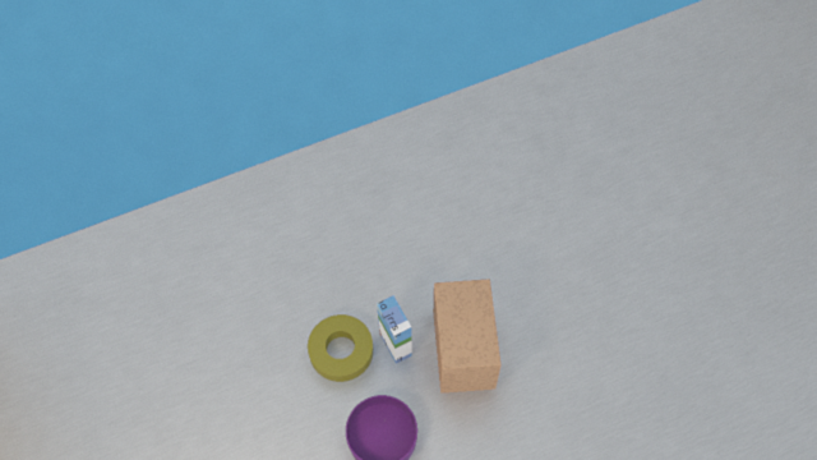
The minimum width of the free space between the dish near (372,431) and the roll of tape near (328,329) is 3.4 cm.
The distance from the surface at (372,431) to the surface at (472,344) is 14.5 cm.
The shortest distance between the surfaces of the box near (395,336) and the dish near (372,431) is 4.4 cm.
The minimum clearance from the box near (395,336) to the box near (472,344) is 2.8 cm.
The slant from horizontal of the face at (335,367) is 1°.
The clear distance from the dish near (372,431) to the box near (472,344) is 4.0 cm.
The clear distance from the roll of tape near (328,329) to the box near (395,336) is 1.1 cm.
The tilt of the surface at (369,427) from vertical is 90°.
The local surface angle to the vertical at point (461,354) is 90°.
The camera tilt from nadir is 28°.
